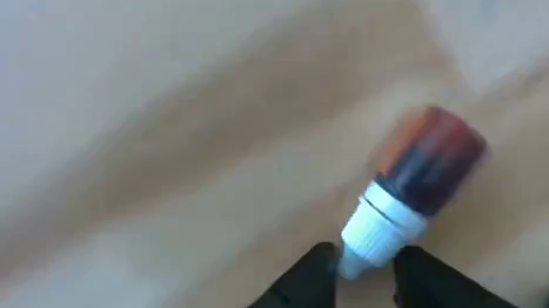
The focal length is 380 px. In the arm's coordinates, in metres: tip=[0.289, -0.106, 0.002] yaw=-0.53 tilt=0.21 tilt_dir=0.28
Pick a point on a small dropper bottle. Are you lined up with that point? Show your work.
Small dropper bottle: pixel (417, 177)
Where the gripper would land: (367, 256)
Error right in the image ≈ 0.009 m
Error up in the image ≈ 0.025 m
Image right, in the arm's axes = (cos(yaw), sin(yaw)) = (cos(-0.53), sin(-0.53)) = (0.863, -0.506)
Image up, in the arm's axes = (-sin(yaw), cos(yaw)) = (0.506, 0.863)
Move = error right * image right + error up * image up = 0.009 * (0.863, -0.506) + 0.025 * (0.506, 0.863) = (0.020, 0.017) m
New position = tip + move = (0.289, -0.106) + (0.020, 0.017) = (0.309, -0.089) m
Distance to move = sqrt(0.020^2 + 0.017^2) = 0.026 m
Lined up (within 0.02 m)? 0.026 >= 0.02, so no
